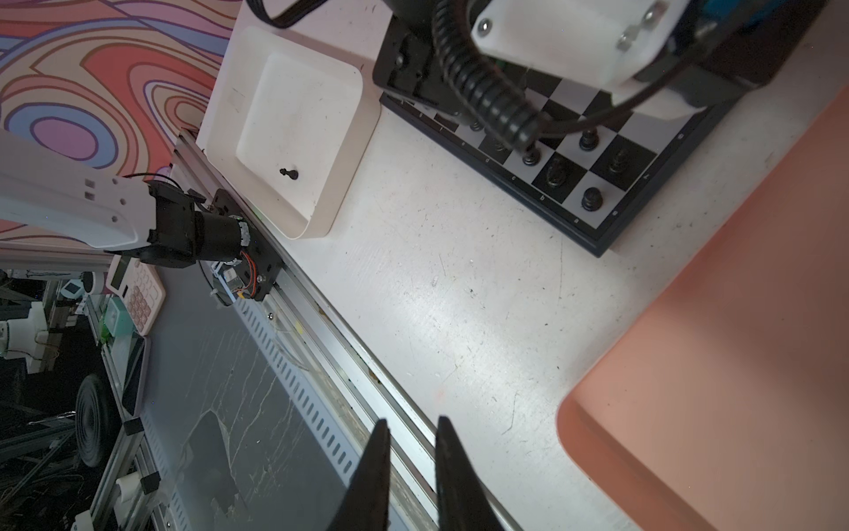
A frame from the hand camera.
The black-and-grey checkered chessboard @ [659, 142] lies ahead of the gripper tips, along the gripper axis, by 5.5in.
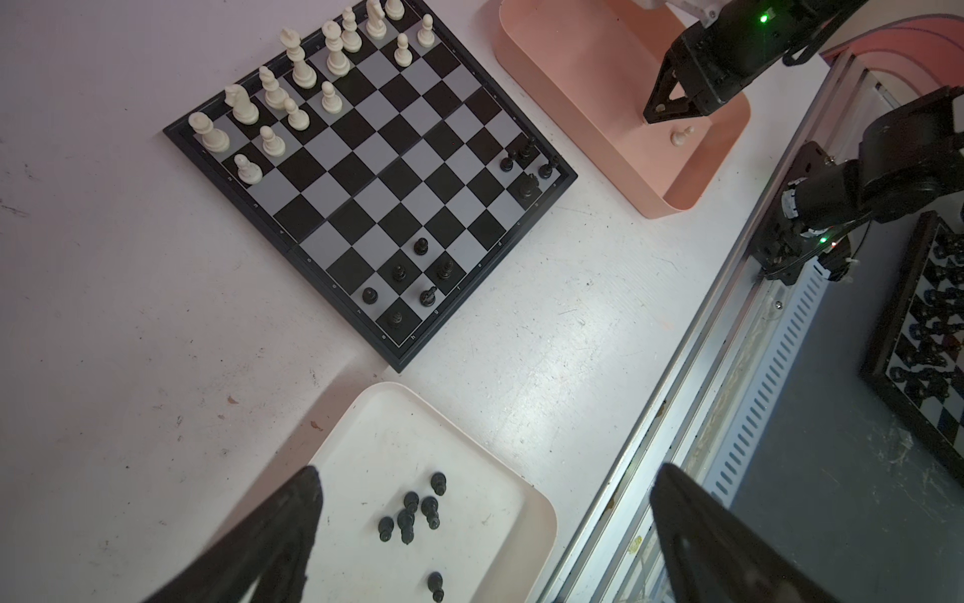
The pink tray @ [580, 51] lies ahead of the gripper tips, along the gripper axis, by 15.9in.
